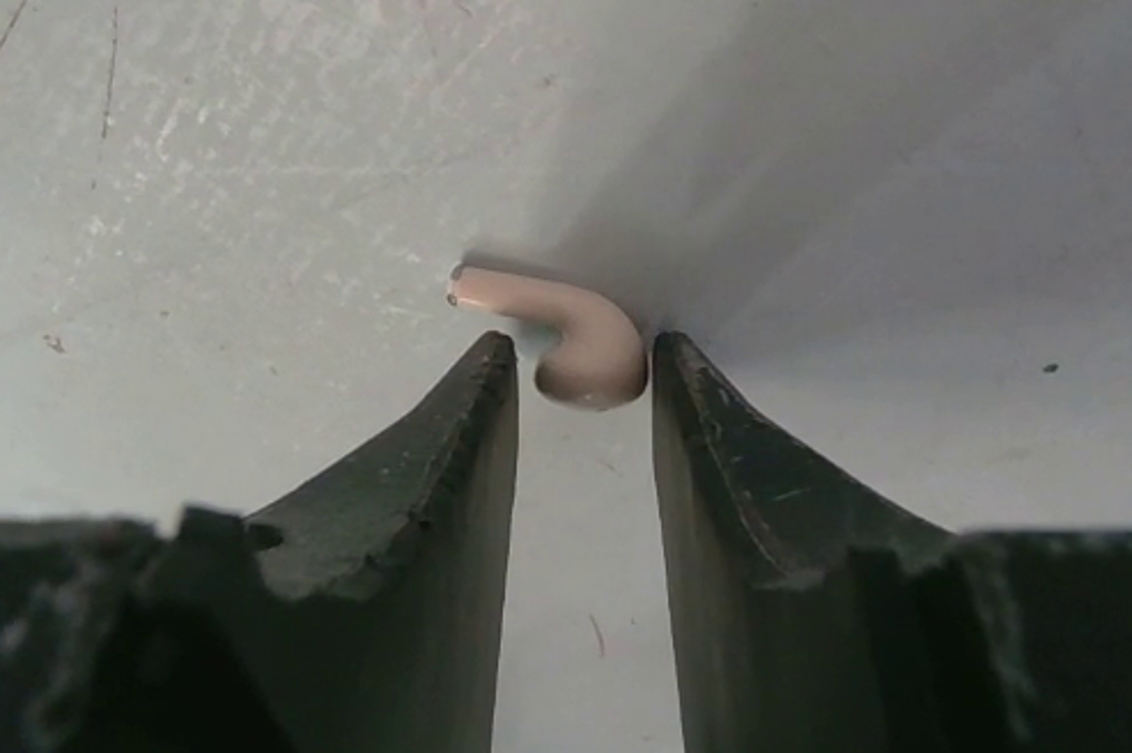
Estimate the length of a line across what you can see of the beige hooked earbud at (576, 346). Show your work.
Physical span ≈ 3.0 cm
Endpoints: (491, 263), (633, 401)
Apparent span = √((633 − 491)² + (401 − 263)²) = 198 px
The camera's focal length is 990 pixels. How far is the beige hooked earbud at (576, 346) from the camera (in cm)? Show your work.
Distance = focal length × physical span / apparent span = 990 × 3.0 / 198 = 15.0 cm
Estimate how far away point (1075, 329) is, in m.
0.14
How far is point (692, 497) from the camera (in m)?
0.09
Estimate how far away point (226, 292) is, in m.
0.16
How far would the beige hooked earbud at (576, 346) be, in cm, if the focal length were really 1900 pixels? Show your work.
Distance = focal length × physical span / apparent span = 1900 × 3.0 / 198 = 28.8 cm
